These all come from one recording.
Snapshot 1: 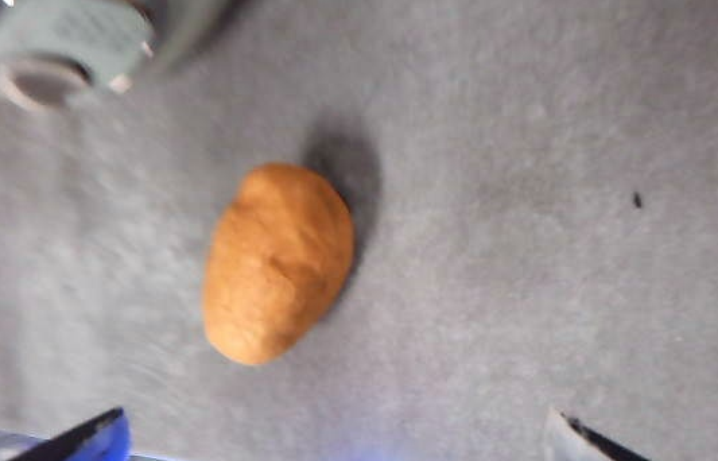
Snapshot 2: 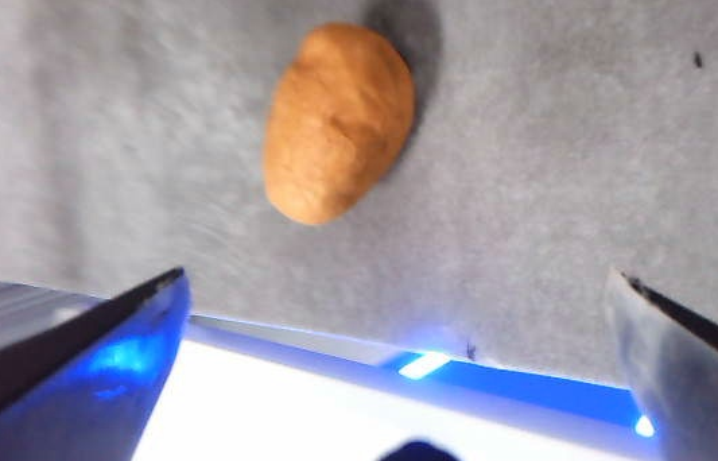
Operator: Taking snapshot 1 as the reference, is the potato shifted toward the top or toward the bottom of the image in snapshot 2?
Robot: Toward the top.
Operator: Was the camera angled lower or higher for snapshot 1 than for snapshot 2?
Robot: Higher.
